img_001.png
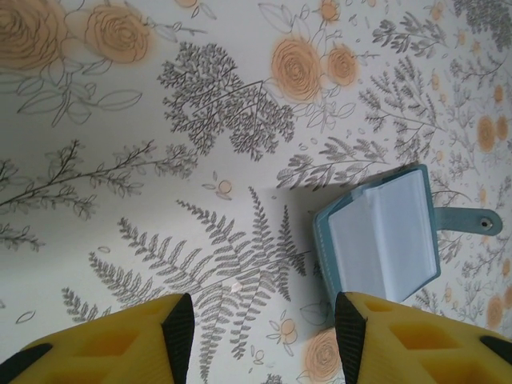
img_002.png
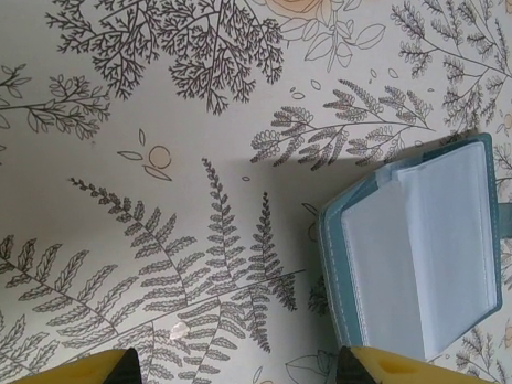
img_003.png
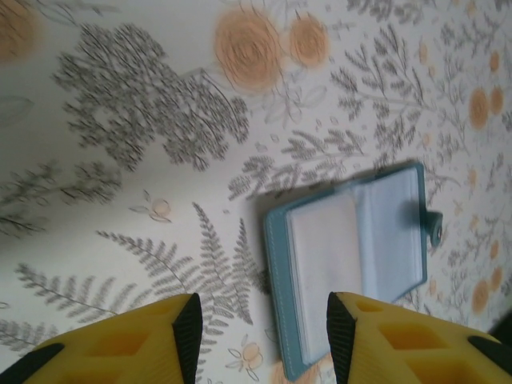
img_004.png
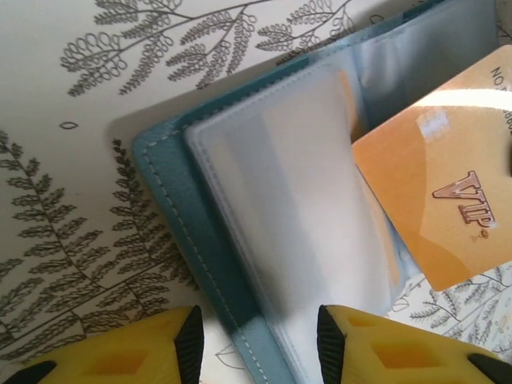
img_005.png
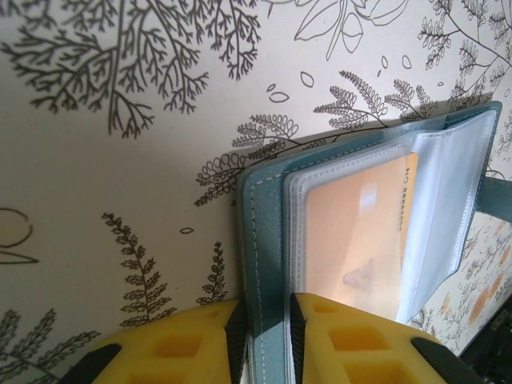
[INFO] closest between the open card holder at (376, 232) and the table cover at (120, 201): the table cover
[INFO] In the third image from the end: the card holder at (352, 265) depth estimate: 20.8 cm
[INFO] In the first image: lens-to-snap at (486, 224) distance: 23.3 cm
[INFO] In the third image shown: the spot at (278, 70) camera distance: 17.1 cm
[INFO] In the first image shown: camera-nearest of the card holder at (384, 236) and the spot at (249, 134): the spot at (249, 134)
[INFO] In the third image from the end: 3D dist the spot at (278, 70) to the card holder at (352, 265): 13.2 cm
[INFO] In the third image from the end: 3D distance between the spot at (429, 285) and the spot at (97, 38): 30.5 cm
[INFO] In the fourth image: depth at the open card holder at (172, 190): 8.3 cm
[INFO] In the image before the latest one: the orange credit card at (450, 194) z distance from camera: 12.1 cm
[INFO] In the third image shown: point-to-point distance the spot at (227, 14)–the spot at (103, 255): 12.7 cm
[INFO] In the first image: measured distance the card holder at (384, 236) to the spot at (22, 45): 24.0 cm
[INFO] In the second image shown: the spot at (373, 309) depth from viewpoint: 15.9 cm
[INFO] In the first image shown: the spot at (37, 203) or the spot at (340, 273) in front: the spot at (37, 203)
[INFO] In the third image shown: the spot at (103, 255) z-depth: 13.1 cm
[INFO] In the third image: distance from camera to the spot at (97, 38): 12.3 cm
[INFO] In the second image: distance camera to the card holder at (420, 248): 20.1 cm
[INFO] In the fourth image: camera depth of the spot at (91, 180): 7.8 cm
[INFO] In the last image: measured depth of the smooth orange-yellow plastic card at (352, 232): 10.0 cm
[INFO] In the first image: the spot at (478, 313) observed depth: 33.3 cm
